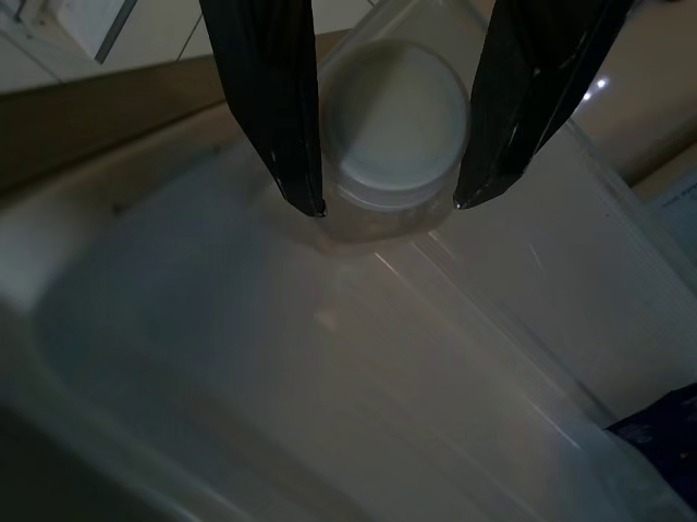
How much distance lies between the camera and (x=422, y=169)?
0.09 m

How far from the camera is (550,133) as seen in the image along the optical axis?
0.08 meters

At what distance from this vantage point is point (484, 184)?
0.10m

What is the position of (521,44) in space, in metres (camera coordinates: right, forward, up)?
(0.028, 0.071, 0.037)

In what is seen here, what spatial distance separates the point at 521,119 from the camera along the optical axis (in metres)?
0.08

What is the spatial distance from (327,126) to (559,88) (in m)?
0.04

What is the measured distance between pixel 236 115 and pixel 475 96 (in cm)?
5.2

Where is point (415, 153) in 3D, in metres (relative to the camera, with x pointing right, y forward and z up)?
(0.014, 0.093, 0.025)

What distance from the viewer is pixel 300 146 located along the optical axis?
0.268 ft

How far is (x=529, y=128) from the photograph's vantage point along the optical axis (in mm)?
81

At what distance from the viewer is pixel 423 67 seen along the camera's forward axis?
0.305 ft

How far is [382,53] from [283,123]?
0.03 meters

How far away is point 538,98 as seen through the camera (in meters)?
0.07

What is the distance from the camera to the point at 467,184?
10.7 centimetres

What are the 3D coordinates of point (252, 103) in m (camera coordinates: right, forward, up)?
(-0.016, 0.073, 0.028)
